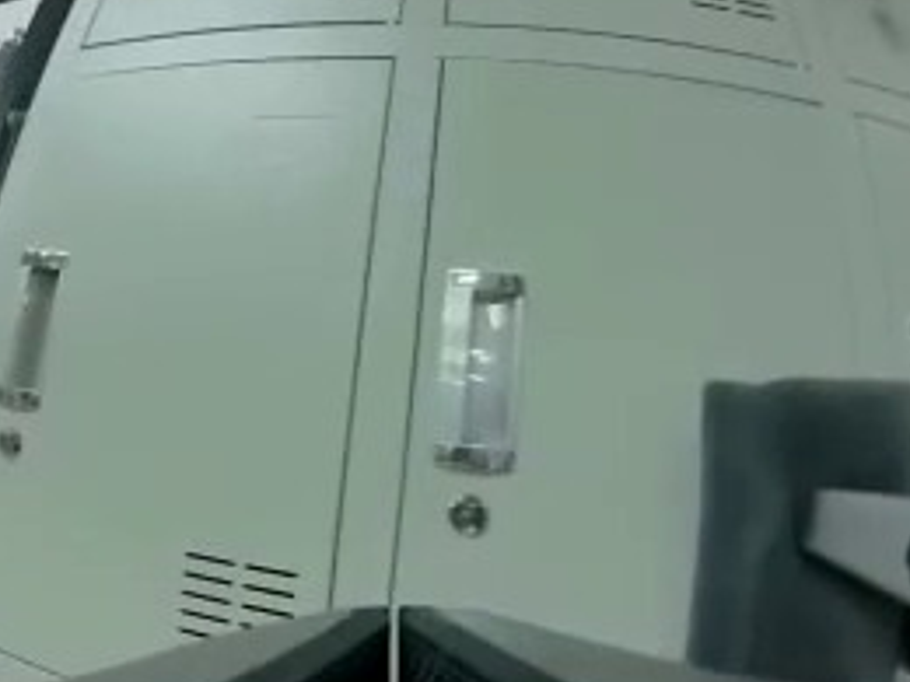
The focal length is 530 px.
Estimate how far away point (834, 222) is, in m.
0.264
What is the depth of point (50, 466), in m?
0.293
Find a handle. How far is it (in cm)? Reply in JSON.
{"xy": [484, 306], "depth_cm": 28.1}
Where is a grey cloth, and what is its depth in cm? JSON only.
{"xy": [778, 617], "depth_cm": 15.5}
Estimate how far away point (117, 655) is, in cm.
26.5
